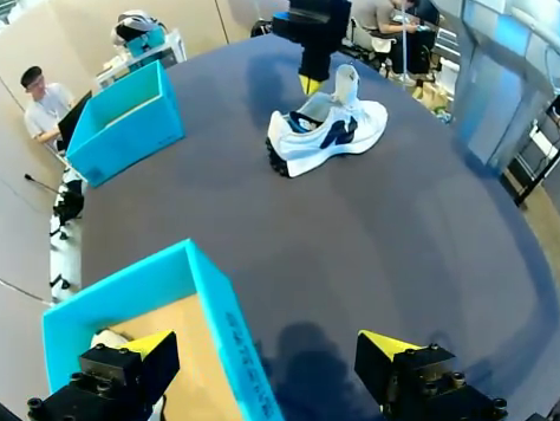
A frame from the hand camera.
<question>Can you tell how far the surface at (77, 114) is from the camera?</question>
<answer>Around 49.2 inches.</answer>
<question>What's the camera depth reading for the surface at (280, 46)?</question>
<answer>Around 35.5 inches.</answer>
<question>How far is the surface at (450, 319) to the surface at (163, 256)?</question>
<answer>Around 16.7 inches.</answer>
<question>For this image, determine the depth of the surface at (163, 256).</question>
<answer>Around 10.3 inches.</answer>
<question>Quick check: how far is the surface at (232, 176) from the surface at (77, 114)?</question>
<answer>Around 65.3 inches.</answer>
<question>What's the range from the camera to the surface at (232, 176)?</question>
<answer>Around 19.8 inches.</answer>
<question>Report the depth value at the surface at (450, 319).</question>
<answer>Around 11.8 inches.</answer>
